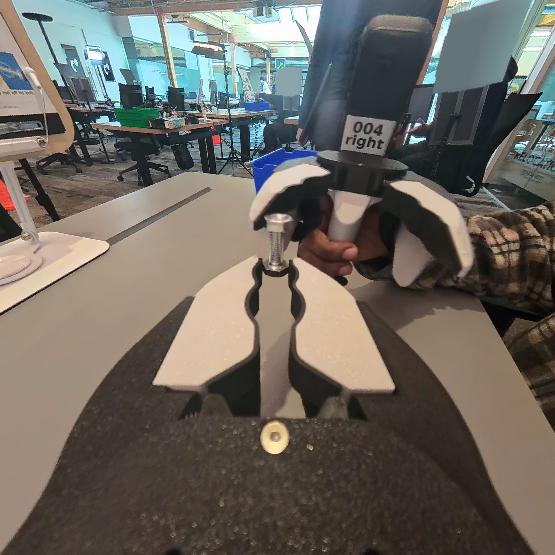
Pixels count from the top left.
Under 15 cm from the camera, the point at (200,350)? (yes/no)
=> yes
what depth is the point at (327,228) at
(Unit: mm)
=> 215 mm
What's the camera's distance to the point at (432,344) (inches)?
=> 10.1 in
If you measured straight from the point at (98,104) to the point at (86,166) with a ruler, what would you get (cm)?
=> 120.2 cm
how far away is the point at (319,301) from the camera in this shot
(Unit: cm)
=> 9.3 cm
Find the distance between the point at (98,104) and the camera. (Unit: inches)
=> 152.9 in
